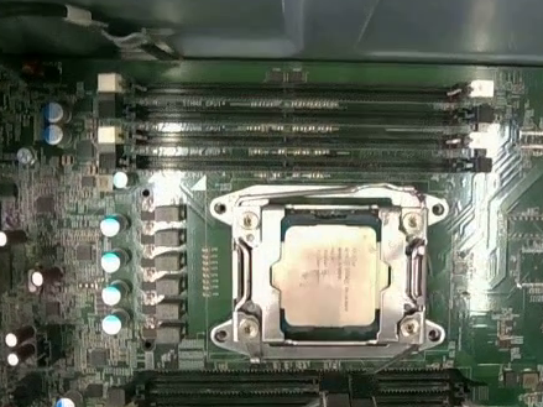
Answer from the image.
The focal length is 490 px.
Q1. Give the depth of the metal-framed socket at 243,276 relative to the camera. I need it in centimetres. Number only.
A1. 21.4

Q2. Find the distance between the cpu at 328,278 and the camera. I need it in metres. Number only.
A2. 0.208

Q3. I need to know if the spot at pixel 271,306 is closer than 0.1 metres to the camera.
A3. No

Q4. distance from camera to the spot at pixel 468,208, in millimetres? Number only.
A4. 211

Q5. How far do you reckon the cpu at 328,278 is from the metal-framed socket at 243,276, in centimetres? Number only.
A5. 3.7

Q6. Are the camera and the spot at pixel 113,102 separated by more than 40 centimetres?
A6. No

